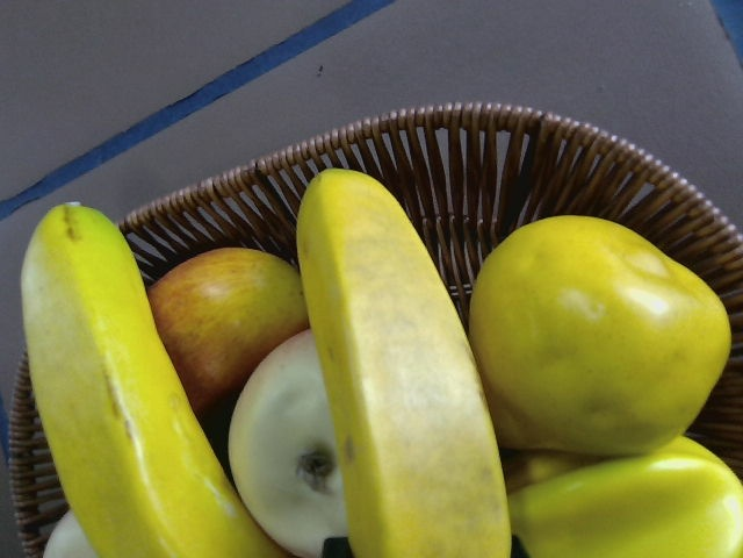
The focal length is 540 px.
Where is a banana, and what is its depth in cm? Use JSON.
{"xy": [419, 459], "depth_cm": 12.7}
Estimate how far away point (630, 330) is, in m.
0.141
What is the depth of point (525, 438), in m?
0.160
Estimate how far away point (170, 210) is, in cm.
22.1
